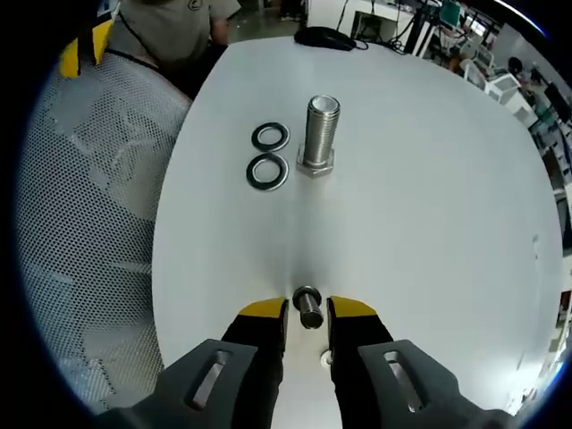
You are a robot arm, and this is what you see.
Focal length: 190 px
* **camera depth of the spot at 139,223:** 15.2 cm
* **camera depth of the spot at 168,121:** 17.8 cm
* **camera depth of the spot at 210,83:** 20.6 cm
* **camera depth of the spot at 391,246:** 13.9 cm
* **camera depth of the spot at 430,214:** 14.7 cm
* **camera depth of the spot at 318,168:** 14.6 cm
